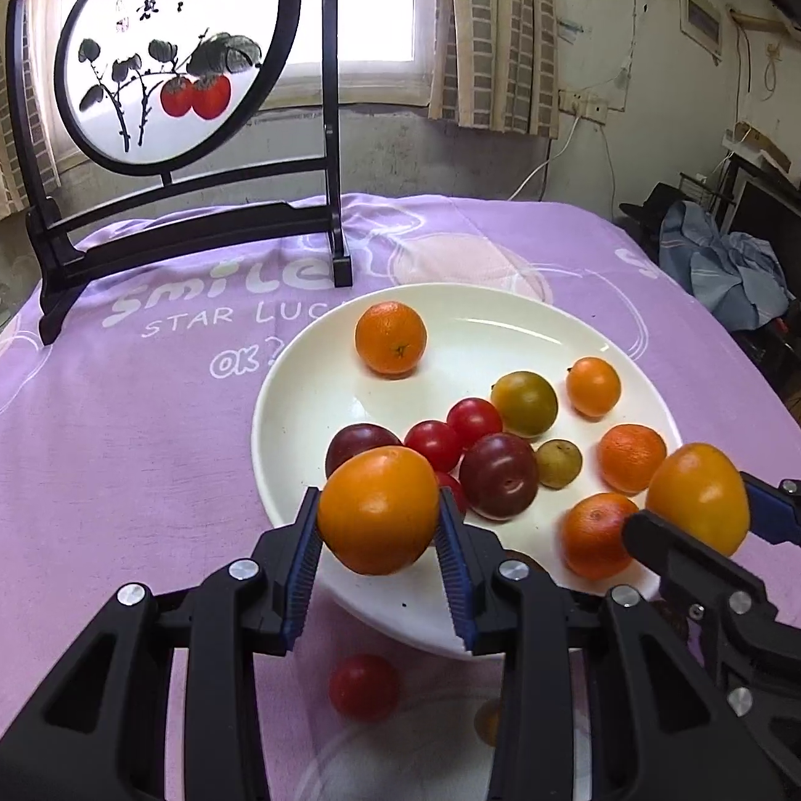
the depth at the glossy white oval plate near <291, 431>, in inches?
7.9 inches.
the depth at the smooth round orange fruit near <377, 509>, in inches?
3.8 inches.
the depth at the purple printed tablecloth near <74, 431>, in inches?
8.4 inches.
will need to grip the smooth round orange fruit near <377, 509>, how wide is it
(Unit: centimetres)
3.4 centimetres.
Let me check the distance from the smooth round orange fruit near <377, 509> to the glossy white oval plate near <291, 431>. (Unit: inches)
4.6 inches.
